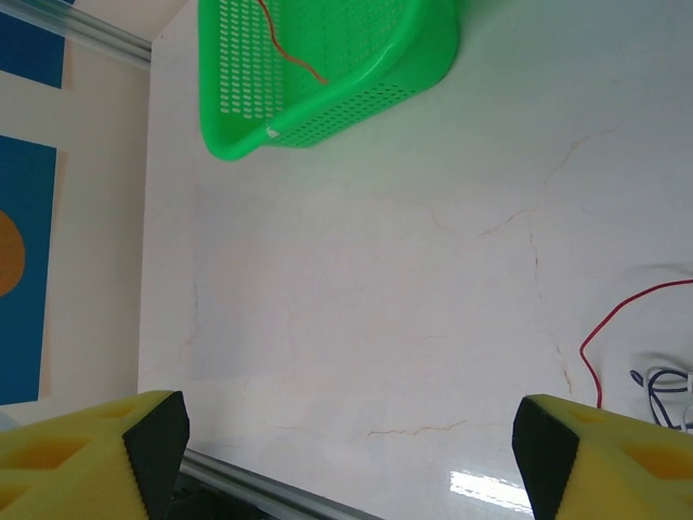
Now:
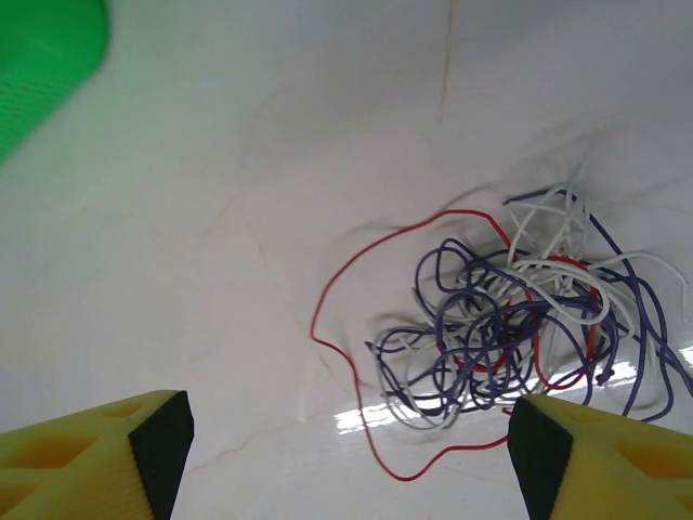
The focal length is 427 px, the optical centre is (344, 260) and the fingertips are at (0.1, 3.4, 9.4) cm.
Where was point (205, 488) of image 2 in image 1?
[394, 451]
